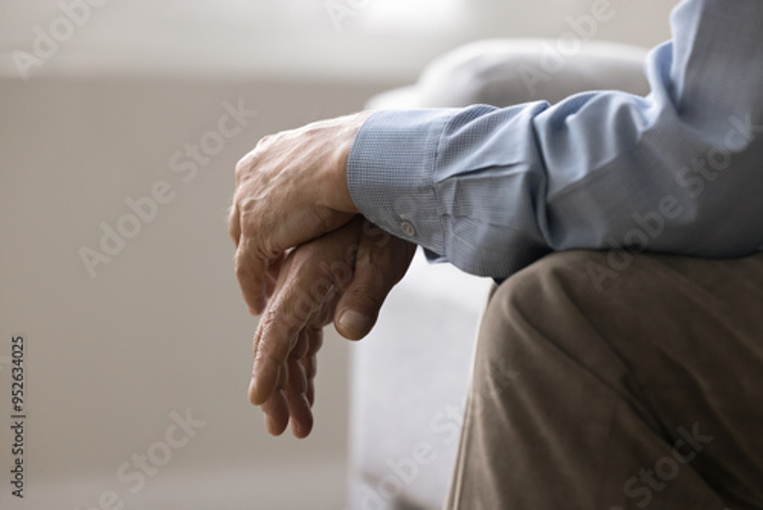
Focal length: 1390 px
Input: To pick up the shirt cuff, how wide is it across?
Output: 0.059 m
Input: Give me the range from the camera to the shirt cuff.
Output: 0.950 m
